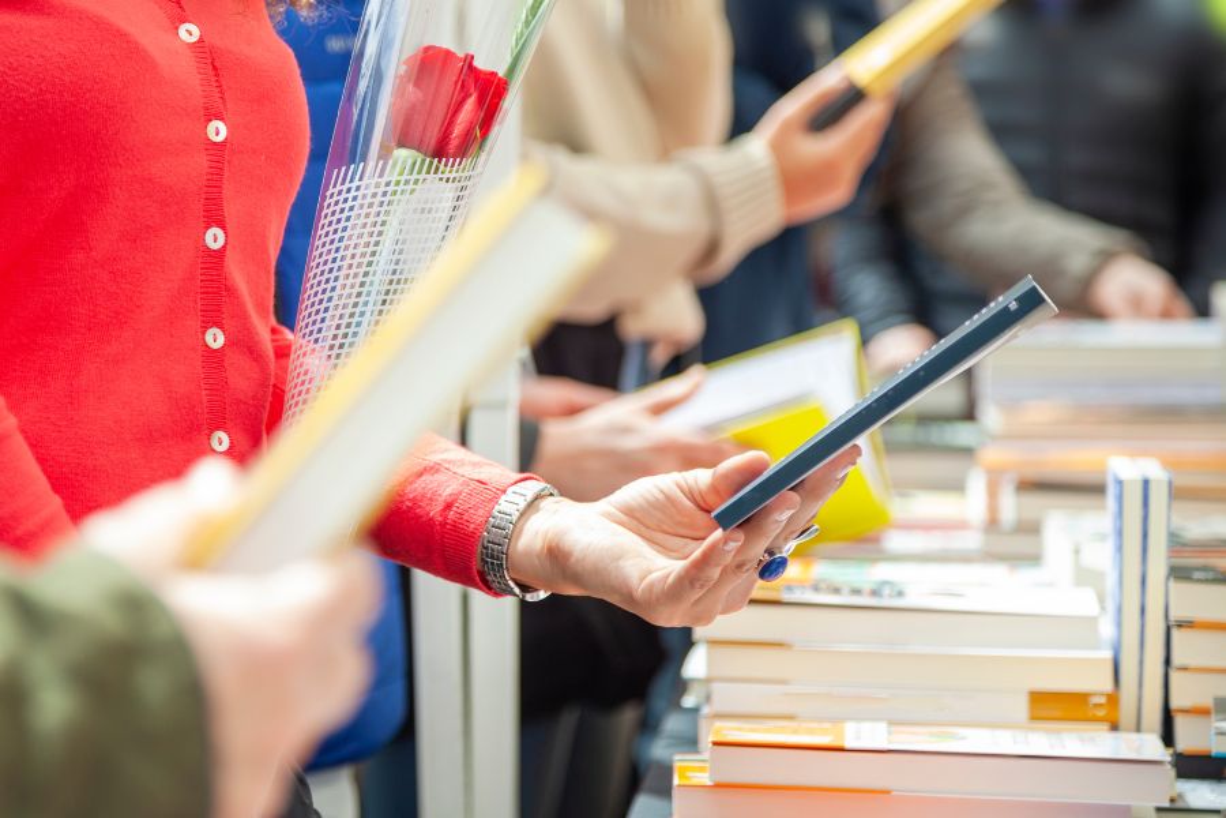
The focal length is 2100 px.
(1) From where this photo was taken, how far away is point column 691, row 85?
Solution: 1.90 m
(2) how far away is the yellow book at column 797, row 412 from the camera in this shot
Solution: 1.52 m
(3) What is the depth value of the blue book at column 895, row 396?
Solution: 0.99 m
